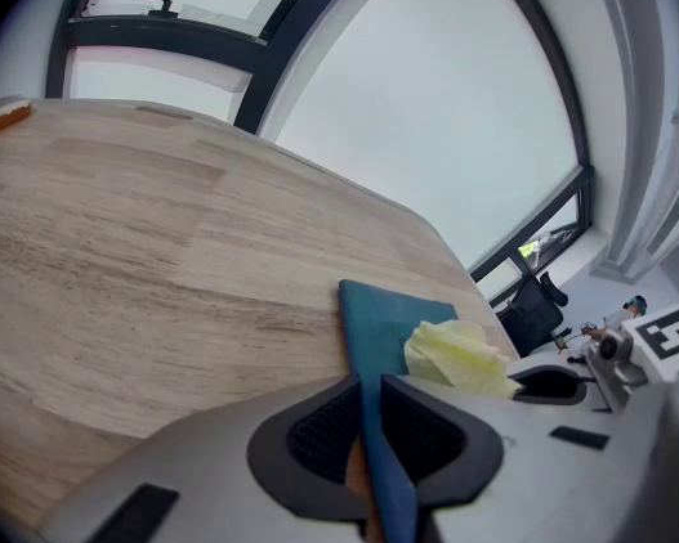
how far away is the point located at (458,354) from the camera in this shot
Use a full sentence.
The estimated depth of the point located at (458,354) from the camera is 10.1 centimeters.

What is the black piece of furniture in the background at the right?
An office chair.

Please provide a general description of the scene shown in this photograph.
A gripper with dark fingertips is positioned around a flat teal item, next to which lies a crumpled pale yellow item. Dark-framed windows with large pale panes stand behind the work area. Part of a room, including a dark office chair, is visible at the right.

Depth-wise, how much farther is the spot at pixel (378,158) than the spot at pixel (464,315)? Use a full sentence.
With the spot at pixel (464,315) set to zero depth, the spot at pixel (378,158) sits at 49.1 centimeters.

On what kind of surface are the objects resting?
They are resting on a light wooden tabletop.

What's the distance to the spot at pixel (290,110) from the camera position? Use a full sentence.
The z-distance from the camera to the spot at pixel (290,110) is 57.5 centimeters.

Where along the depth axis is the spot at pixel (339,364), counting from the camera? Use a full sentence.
The picture puts the spot at pixel (339,364) at a depth of 11.2 centimeters.

